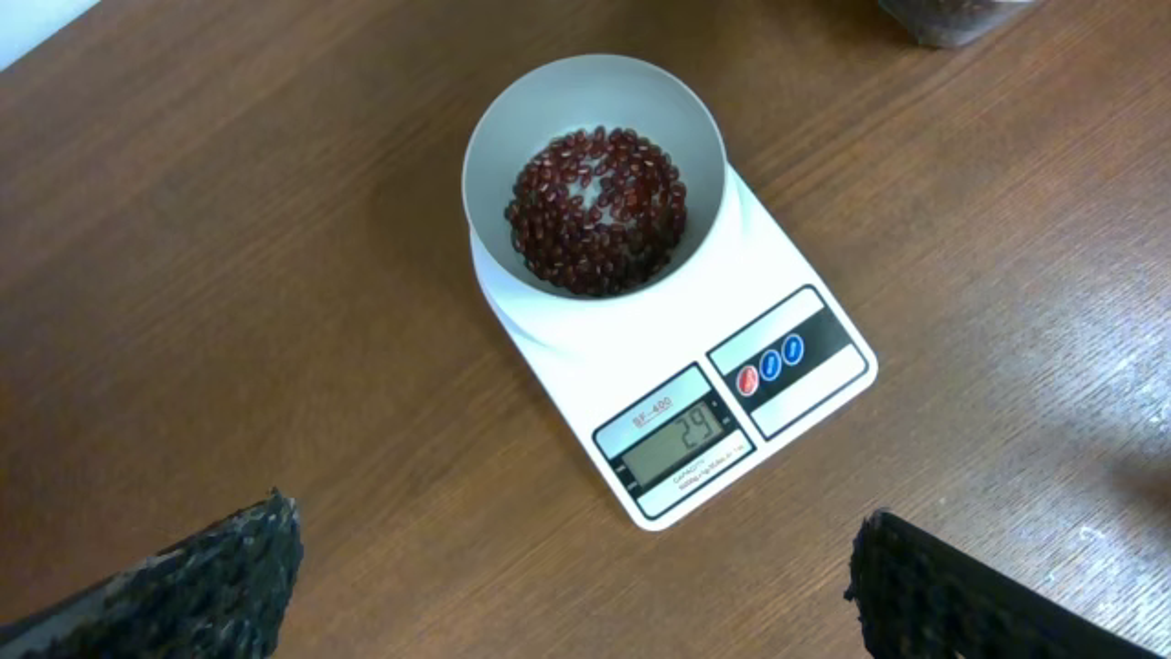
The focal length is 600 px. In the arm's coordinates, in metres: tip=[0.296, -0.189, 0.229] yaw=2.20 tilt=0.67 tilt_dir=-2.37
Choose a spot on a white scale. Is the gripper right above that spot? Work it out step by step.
White scale: at (685, 396)
Where the gripper would land: (631, 482)
Gap right in the image ~ 0.028 m
Gap up in the image ~ 0.044 m
Image right, in the arm's axes = (cos(yaw), sin(yaw)) = (cos(2.20), sin(2.20)) = (-0.589, 0.808)
Image up, in the arm's axes = (-sin(yaw), cos(yaw)) = (-0.808, -0.589)
Move = gap right * image right + gap up * image up = 0.028 * (-0.589, 0.808) + 0.044 * (-0.808, -0.589) = (-0.052, -0.003) m
New position = tip + move = (0.296, -0.189) + (-0.052, -0.003) = (0.244, -0.192) m
Length of the move = sqrt((-0.052)**2 + (-0.003)**2) = 0.052 m
Lined up (within 0.02 m)? 0.052 >= 0.02, so no
